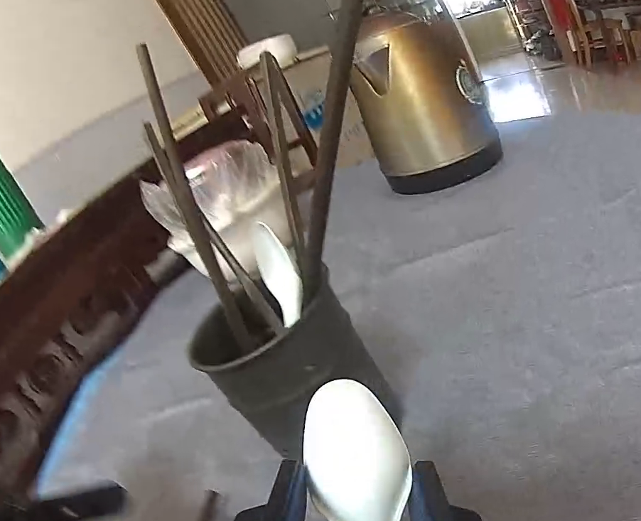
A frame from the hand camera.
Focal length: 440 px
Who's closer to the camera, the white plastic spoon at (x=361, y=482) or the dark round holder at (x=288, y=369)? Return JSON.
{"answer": "white plastic spoon"}

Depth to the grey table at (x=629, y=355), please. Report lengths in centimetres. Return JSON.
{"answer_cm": 19.1}

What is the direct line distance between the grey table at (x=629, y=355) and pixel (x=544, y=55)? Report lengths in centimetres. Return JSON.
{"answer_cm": 475.7}

